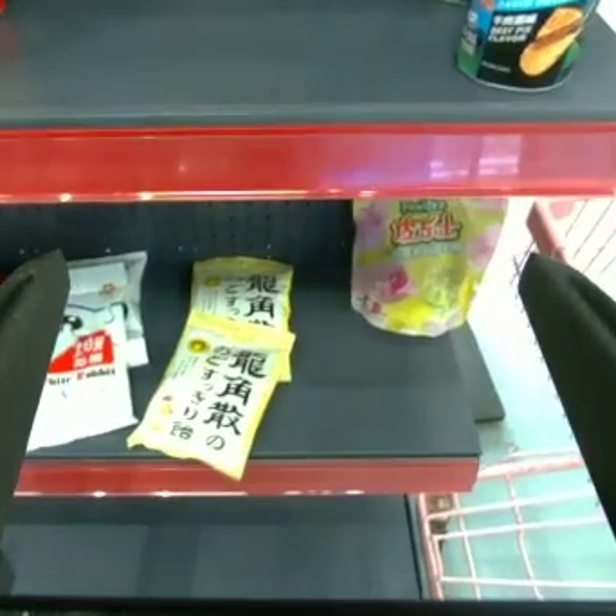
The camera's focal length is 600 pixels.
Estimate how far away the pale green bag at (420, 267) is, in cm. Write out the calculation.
True span ≈ 15.5 cm
Edges: (352, 267), (487, 267)
Span in pixels = 487 - 352 = 135 px
Depth = focal length * true span / span in pixels = 600 * 15.5 / 135 = 68.9 cm
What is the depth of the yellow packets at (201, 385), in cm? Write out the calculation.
True span ≈ 12.1 cm
Edges: (166, 372), (263, 410)
Span in pixels = sqrt((263 - 166)^2 + (410 - 372)^2) = 104 px
Depth = focal length * true span / span in pixels = 600 * 12.1 / 104 = 69.8 cm
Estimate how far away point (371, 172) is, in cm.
33.3
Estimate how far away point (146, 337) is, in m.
0.74
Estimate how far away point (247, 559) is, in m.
0.96
